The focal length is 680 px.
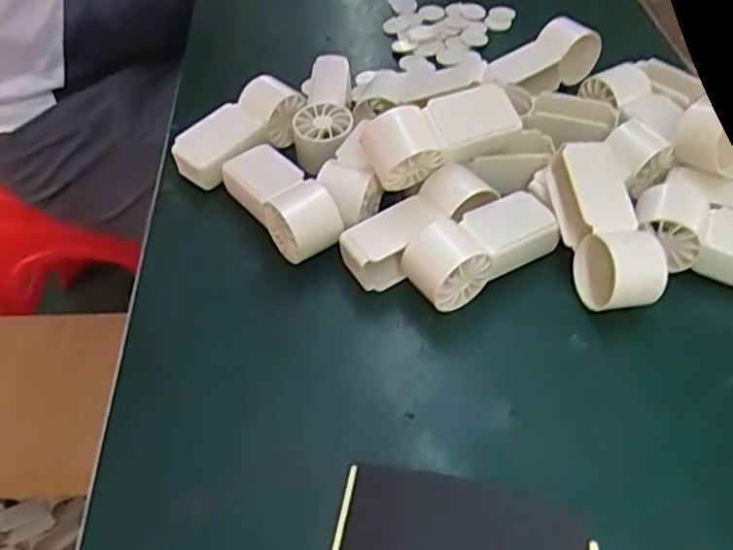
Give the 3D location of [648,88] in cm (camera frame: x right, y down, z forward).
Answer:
(19.3, -12.7, 46.6)

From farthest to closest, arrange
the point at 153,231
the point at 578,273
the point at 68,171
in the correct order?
1. the point at 68,171
2. the point at 153,231
3. the point at 578,273

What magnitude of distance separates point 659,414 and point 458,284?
4.62 inches

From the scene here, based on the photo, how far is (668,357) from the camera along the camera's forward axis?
35.5 centimetres

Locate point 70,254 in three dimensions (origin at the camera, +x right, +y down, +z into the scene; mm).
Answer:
(-370, -26, 855)

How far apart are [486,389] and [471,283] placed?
0.199 feet

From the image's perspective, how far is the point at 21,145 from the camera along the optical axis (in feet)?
2.33

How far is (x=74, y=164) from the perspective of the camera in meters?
0.71

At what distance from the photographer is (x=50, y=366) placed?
77.8 cm

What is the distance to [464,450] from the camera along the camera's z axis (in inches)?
12.49

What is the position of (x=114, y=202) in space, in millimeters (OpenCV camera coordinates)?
(-265, -76, 718)

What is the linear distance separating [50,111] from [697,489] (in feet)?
2.16

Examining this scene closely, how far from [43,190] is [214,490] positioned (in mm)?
551

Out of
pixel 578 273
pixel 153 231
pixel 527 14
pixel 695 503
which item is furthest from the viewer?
pixel 527 14

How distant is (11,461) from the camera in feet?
2.64

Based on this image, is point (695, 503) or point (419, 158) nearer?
point (695, 503)

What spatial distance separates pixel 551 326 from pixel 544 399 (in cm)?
4.7

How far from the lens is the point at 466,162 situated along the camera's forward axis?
0.41 metres

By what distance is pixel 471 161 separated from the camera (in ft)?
1.36

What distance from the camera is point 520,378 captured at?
346 mm

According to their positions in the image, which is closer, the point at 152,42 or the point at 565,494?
the point at 565,494

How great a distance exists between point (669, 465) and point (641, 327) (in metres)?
0.08

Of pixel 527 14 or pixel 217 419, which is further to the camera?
pixel 527 14
